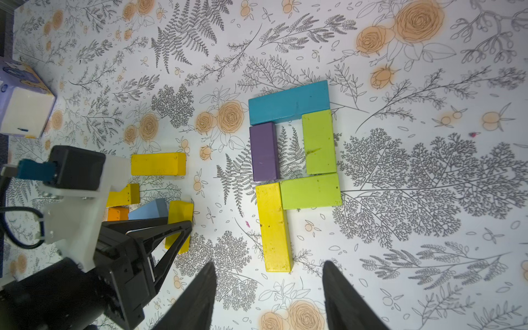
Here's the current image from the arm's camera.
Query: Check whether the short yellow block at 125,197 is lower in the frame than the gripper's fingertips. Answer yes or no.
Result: no
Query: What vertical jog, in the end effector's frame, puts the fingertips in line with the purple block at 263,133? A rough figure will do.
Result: up 25mm
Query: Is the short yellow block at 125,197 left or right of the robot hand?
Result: left
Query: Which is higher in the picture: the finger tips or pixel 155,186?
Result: pixel 155,186
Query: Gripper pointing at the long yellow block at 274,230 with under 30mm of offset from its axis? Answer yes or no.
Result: no
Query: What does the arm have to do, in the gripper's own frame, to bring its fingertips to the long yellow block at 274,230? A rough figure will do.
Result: right 7mm; down 62mm; forward 90mm
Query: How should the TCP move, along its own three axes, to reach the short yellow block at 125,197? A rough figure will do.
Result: left 216mm; down 77mm; forward 168mm
